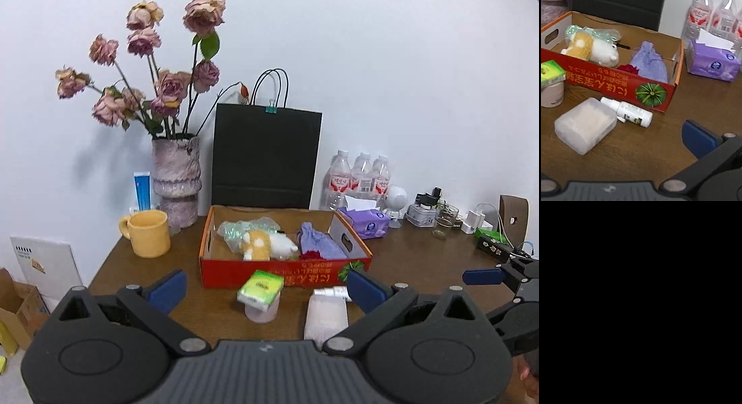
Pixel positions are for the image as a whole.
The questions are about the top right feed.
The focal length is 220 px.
[request] From this photo, how wide is the frosted plastic case at (585, 124)?
(1) 5.3cm
(2) 9.3cm
(3) 3.0cm
(4) 16.3cm
[reply] 2
[request] How far off is the purple tissue pack at (713, 60) from whoever took this picture?
(1) 52.7cm
(2) 87.0cm
(3) 143.8cm
(4) 31.9cm
[reply] 1
[request] The lilac pouch at (648, 60) or the pink jar at (549, 95): which one is nearer the camera?
(1) the lilac pouch
(2) the pink jar
[reply] 2
[request] Of the two, the plush toy at (592, 49) and the white spray bottle at (628, 111), which is closest to the camera?
(1) the white spray bottle
(2) the plush toy
[reply] 1
